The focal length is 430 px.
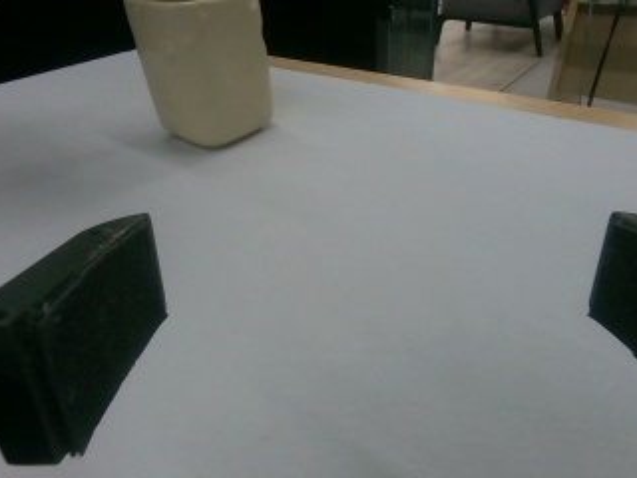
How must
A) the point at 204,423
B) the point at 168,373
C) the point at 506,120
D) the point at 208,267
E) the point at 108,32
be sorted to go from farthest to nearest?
the point at 108,32, the point at 506,120, the point at 208,267, the point at 168,373, the point at 204,423

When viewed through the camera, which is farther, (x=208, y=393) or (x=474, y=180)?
(x=474, y=180)

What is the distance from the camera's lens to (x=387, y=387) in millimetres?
171

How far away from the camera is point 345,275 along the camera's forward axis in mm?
227

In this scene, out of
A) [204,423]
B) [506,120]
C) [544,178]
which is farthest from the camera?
[506,120]

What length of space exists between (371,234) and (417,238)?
0.027 m

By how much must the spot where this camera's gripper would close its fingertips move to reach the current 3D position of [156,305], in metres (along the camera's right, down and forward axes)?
(-0.048, 0.007, -0.023)

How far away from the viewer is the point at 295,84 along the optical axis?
48.9 cm

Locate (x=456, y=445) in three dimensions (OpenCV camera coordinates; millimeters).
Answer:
(49, 73, 149)

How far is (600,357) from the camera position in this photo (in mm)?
171

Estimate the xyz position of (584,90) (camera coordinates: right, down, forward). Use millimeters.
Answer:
(868, -485, 1351)

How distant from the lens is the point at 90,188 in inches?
12.83

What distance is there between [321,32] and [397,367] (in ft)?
4.891

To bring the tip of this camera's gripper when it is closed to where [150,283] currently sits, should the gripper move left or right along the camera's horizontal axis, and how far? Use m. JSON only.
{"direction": "left", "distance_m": 0.049}

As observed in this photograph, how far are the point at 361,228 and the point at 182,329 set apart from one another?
4.52 inches

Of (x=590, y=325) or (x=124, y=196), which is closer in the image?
(x=590, y=325)

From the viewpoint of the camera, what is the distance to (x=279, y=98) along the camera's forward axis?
17.93 inches

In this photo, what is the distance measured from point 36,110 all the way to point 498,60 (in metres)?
3.069

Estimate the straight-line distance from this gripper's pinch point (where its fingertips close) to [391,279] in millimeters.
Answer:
113

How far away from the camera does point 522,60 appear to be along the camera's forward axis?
9.462ft

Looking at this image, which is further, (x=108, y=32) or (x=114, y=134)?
(x=108, y=32)

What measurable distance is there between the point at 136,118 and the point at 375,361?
365mm

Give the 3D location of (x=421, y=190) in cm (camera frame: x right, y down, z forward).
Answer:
(7.0, -3.3, 28.9)

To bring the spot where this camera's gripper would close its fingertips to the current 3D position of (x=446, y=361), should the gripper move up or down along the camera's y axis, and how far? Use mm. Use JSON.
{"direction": "down", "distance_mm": 45}

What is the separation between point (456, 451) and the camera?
0.485ft

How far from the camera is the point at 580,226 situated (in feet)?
0.797

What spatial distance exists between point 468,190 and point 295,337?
16.1 cm
